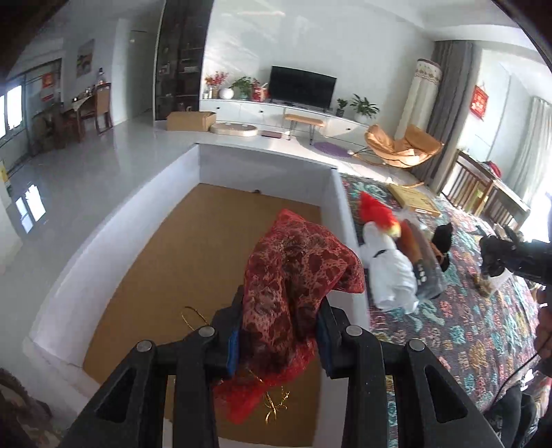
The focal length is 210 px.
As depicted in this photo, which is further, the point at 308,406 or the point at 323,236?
the point at 308,406

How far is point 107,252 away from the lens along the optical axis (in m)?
0.210

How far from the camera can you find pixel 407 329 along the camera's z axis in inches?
10.71

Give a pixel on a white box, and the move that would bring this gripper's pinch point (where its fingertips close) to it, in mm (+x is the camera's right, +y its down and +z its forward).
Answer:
[103, 248], offset (-223, -20, 72)

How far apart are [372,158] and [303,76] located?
4.628 feet

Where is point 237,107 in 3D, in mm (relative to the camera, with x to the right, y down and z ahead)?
(-554, -1722, 2407)

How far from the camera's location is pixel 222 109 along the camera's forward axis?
95.63 inches

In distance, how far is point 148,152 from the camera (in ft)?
6.203

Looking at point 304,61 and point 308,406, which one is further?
point 304,61

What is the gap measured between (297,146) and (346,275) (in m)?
2.439

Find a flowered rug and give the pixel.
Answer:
(459, 331)

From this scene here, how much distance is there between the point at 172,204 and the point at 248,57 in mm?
2918

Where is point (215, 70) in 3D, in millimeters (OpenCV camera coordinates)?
(-874, -2279, 2155)

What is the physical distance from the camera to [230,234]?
0.366 m

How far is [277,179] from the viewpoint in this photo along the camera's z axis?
439 millimetres

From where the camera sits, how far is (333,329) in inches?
3.18

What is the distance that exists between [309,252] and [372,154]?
2.725 meters

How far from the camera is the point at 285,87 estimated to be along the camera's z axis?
2.313 m

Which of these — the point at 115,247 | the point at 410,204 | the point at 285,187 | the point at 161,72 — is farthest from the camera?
the point at 161,72
